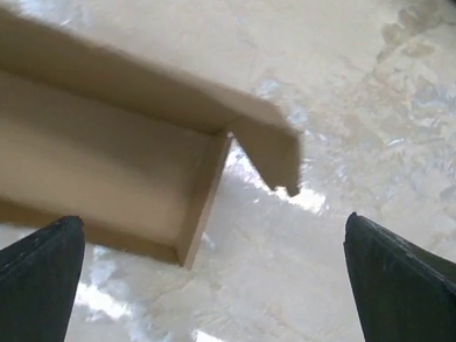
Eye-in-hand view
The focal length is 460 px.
Prompt: How far past the fingertips, in the pointing direction, is the plain brown cardboard paper box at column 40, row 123? Tell me briefly.
Response: Looks like 0.155 m.

Prompt: For alignment with the plain brown cardboard paper box, what lateral step should the arm take? Tell me briefly.
Response: Around 0.126 m left.

